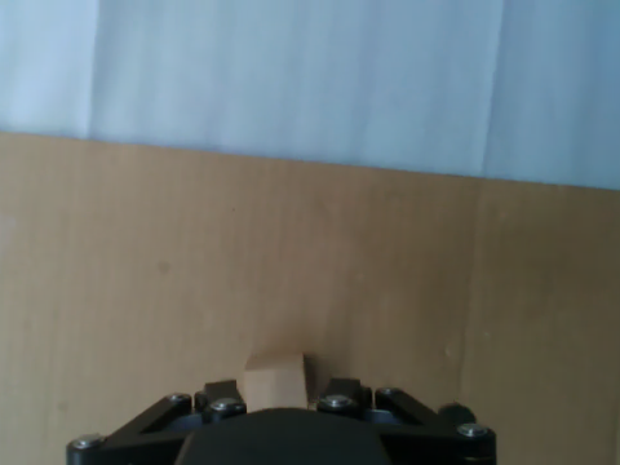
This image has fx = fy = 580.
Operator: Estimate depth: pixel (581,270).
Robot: 31.7 centimeters.
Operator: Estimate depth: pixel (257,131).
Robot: 31.9 centimeters.
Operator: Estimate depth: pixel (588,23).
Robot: 31.7 centimeters.
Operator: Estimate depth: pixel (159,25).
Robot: 31.8 centimeters.
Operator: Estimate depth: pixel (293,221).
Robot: 31.5 centimeters.
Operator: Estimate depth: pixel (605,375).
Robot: 31.8 centimeters.
